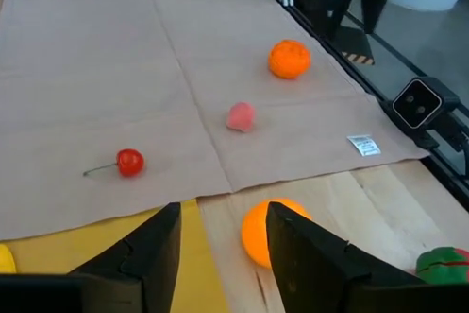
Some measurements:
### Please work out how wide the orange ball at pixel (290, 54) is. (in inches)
2.0 inches

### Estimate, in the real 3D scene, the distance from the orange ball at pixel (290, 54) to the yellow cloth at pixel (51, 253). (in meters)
0.343 meters

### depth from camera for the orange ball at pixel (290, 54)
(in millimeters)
383 millimeters

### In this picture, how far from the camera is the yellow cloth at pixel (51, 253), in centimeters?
23.0 centimeters

